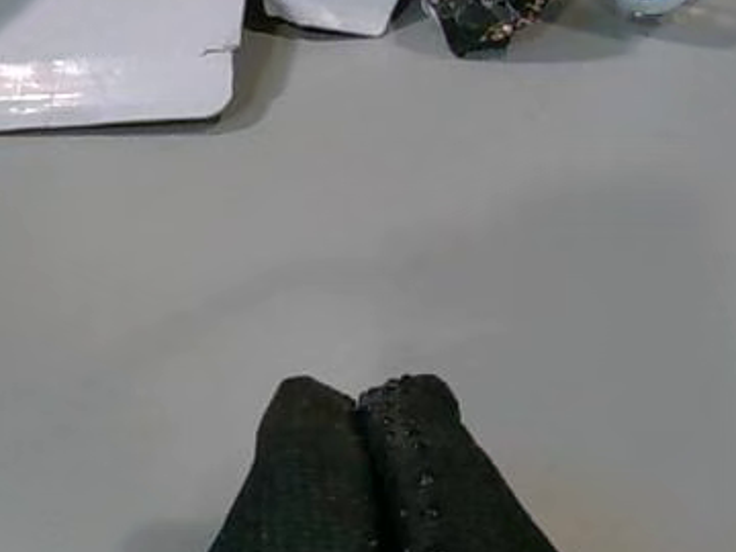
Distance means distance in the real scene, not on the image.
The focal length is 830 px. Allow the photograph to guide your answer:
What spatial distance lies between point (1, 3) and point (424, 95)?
0.128 metres

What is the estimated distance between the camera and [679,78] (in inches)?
8.96

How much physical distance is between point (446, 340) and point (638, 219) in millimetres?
57

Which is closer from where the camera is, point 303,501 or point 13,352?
point 303,501

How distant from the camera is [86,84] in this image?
0.219 meters

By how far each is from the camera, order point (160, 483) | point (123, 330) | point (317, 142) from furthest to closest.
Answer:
point (317, 142)
point (123, 330)
point (160, 483)

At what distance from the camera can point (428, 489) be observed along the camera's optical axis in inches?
2.78

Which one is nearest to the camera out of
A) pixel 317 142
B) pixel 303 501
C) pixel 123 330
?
pixel 303 501

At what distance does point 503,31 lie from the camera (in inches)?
9.17

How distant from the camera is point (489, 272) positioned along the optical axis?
175 millimetres

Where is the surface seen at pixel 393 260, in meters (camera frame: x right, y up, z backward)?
(0.005, 0.003, -0.178)

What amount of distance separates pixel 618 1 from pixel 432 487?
0.678 ft

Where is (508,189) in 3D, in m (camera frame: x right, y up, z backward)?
(0.032, 0.020, -0.195)

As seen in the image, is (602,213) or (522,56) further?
(522,56)

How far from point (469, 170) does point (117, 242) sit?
0.274 feet

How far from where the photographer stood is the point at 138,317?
0.166 m

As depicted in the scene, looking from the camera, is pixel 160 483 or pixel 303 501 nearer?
pixel 303 501

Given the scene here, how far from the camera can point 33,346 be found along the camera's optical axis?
16.0cm

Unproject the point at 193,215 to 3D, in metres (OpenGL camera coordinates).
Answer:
(-0.041, 0.014, -0.189)

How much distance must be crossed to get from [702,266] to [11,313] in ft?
0.473

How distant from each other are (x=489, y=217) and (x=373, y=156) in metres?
0.034

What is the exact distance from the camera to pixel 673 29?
24.6 cm

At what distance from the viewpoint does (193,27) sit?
0.229 m
